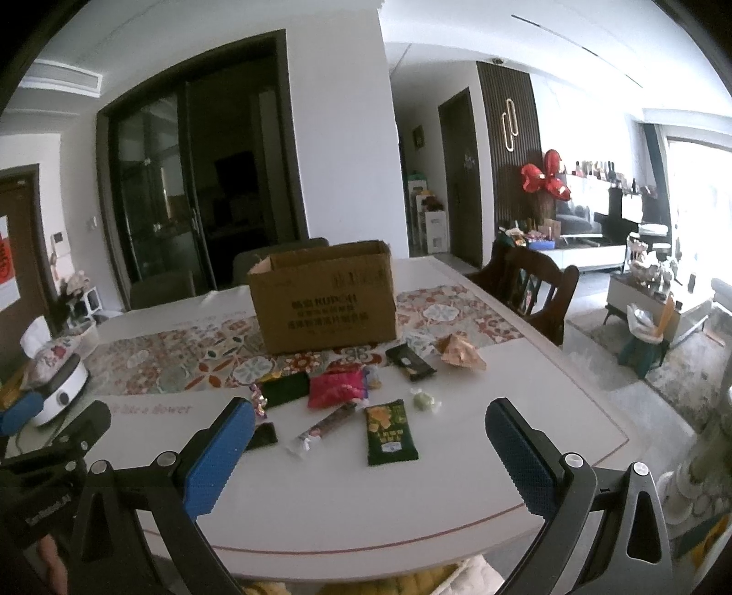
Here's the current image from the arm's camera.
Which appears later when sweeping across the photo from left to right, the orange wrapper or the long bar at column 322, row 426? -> the orange wrapper
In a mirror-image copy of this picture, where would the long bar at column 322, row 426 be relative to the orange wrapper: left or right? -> right
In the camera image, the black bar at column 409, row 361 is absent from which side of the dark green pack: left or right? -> left
